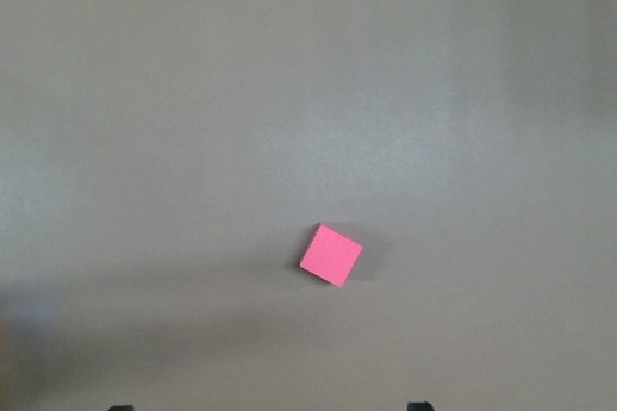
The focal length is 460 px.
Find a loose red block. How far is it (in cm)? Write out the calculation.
Pixel: (331, 255)
Edges: (309, 244), (353, 268)
Span in the image = sqrt((353 - 309)**2 + (268 - 244)**2) = 50 px
True span ~ 6.3 cm
Depth = focal length * true span / span in the image = 460 * 6.3 / 50 = 58.0 cm
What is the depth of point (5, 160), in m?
0.626
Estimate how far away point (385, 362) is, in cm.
65.7
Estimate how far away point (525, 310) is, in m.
0.650
